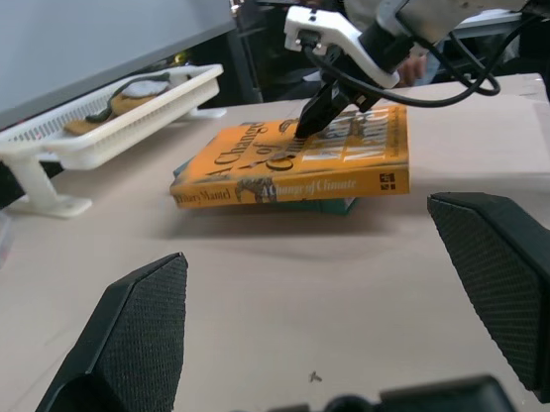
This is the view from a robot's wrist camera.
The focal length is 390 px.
Question: teal book visible? Write 1 for yes and 0 for no.
Answer: 1

Question: What's the depth to the point at (366, 133)?
Answer: Close to 383mm.

Question: Give the depth of the point at (293, 293) relative to the camera.
Answer: It's roughly 284mm from the lens.

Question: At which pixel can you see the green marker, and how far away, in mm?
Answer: I can't see the green marker here.

